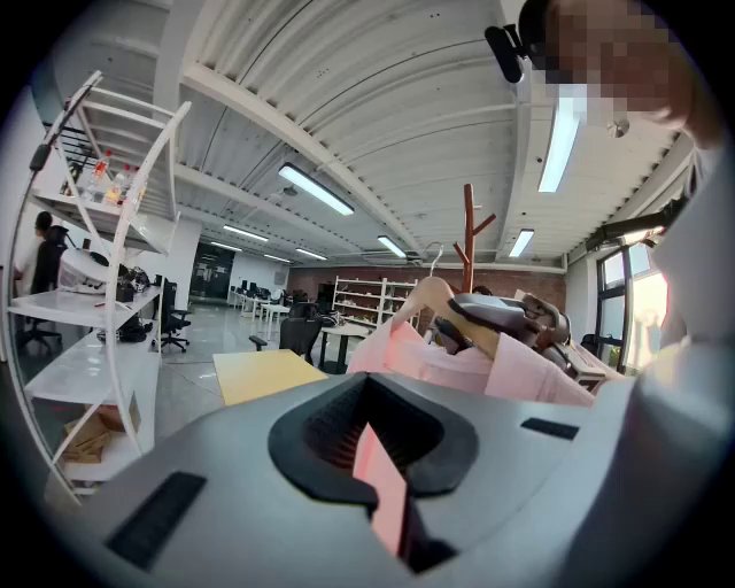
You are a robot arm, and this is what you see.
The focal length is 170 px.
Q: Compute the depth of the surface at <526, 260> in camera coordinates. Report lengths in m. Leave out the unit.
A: 3.31
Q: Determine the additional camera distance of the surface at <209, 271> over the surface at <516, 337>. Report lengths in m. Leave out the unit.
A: 4.46
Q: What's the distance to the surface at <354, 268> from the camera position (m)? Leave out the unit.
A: 5.78
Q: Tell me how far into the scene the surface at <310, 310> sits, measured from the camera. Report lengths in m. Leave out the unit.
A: 1.58
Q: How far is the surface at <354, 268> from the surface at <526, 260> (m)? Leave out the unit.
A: 4.94
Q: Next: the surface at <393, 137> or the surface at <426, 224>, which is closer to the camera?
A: surface at <393, 137>
